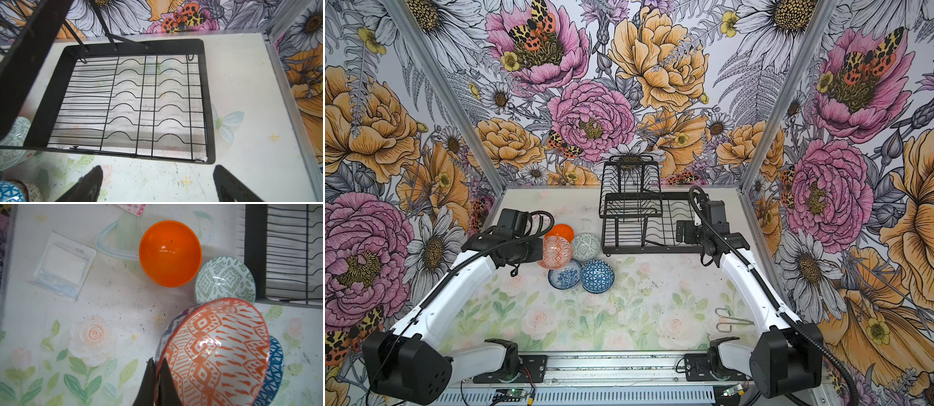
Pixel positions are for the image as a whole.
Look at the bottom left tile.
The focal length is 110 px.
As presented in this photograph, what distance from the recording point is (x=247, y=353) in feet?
0.41

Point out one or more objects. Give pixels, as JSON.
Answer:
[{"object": "clear packet", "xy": [62, 267]}]

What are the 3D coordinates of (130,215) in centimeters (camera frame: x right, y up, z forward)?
(-6.0, 18.1, 25.5)

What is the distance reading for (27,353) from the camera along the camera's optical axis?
0.23 metres

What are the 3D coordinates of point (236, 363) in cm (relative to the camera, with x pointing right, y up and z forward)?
(8.9, -6.5, 12.7)

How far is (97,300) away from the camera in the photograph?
0.24 metres

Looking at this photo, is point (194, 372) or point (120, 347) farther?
point (120, 347)

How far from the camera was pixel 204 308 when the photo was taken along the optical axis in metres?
0.09

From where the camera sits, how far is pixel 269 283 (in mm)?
273

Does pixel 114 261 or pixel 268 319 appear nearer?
pixel 114 261

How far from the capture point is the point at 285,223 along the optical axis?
27.6cm

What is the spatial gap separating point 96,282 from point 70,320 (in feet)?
0.30

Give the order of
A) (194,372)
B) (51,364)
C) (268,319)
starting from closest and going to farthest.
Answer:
1. (194,372)
2. (51,364)
3. (268,319)

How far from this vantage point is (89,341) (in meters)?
0.24

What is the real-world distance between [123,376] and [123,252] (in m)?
0.25

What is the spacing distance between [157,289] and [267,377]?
26.5 centimetres

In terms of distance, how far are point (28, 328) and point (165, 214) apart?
1.220 feet

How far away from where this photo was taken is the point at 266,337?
115mm
